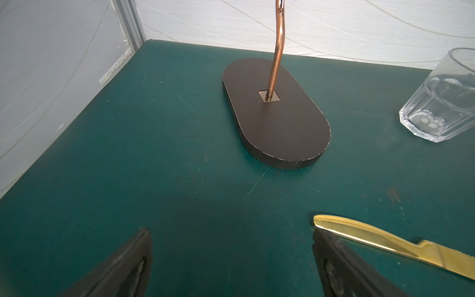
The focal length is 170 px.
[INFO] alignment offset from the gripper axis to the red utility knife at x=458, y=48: not found
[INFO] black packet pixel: not in the image
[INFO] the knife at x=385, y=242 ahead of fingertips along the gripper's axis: 37 millimetres
